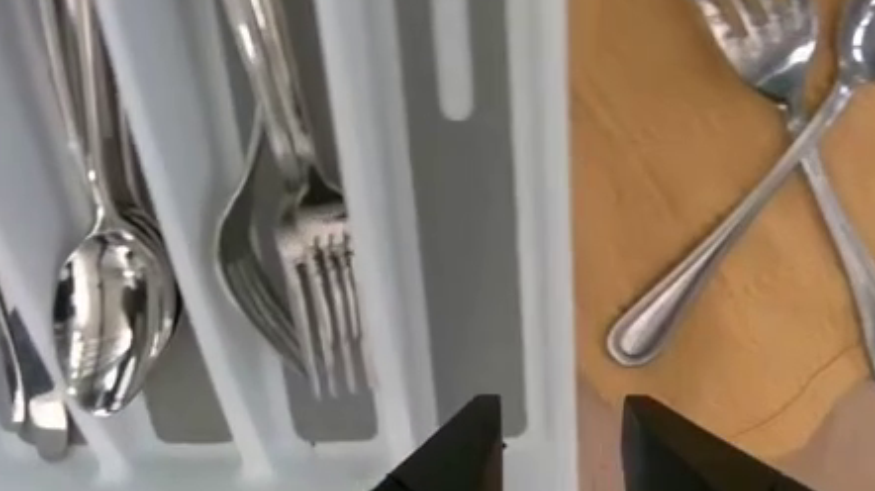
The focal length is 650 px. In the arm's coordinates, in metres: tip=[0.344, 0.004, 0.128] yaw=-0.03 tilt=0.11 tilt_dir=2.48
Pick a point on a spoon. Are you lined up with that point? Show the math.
Spoon: at (107, 313)
Going straight down, the gripper lands at: (563, 299)
Offset right in the image ≈ -0.151 m
Offset up in the image ≈ -0.011 m
Image right, in the arm's axes = (cos(yaw), sin(yaw)) = (cos(-0.03), sin(-0.03)) = (1.000, -0.030)
Image up, in the arm's axes = (-sin(yaw), cos(yaw)) = (0.030, 1.000)
Move = offset right × image right + offset up × image up = -0.151 × (1.000, -0.030) + (-0.011) × (0.030, 1.000) = (-0.151, -0.006) m
New position = tip + move = (0.344, 0.004) + (-0.151, -0.006) = (0.193, -0.002) m
Distance to move = √((-0.151)² + (-0.006)²) = 0.151 m
Lined up (within 0.02 m)? 0.151 ≥ 0.02, so no
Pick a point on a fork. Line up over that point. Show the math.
Fork: at (299, 224)
Going straight down, the gripper lands at: (563, 299)
Offset right in the image ≈ -0.085 m
Offset up in the image ≈ 0.018 m
Image right, in the arm's axes = (cos(yaw), sin(yaw)) = (cos(-0.03), sin(-0.03)) = (1.000, -0.030)
Image up, in the arm's axes = (-sin(yaw), cos(yaw)) = (0.030, 1.000)
Move = offset right × image right + offset up × image up = -0.085 × (1.000, -0.030) + 0.018 × (0.030, 1.000) = (-0.084, 0.021) m
New position = tip + move = (0.344, 0.004) + (-0.084, 0.021) = (0.260, 0.025) m
Distance to move = √((-0.084)² + 0.021²) = 0.087 m
Lined up to begin with (within 0.02 m)? 0.087 ≥ 0.02, so no
